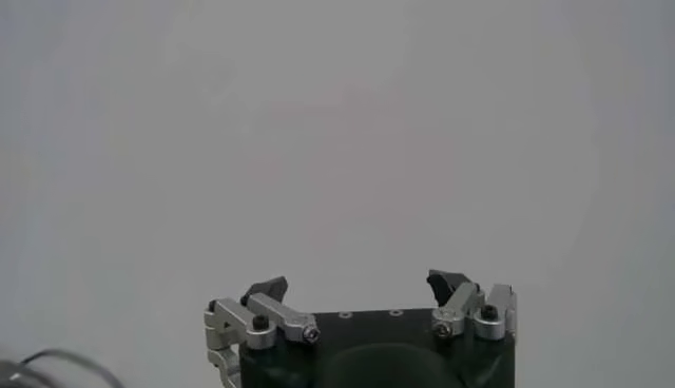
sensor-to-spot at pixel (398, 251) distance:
0.410m.
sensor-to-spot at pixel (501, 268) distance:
0.377m.
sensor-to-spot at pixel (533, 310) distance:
0.370m.
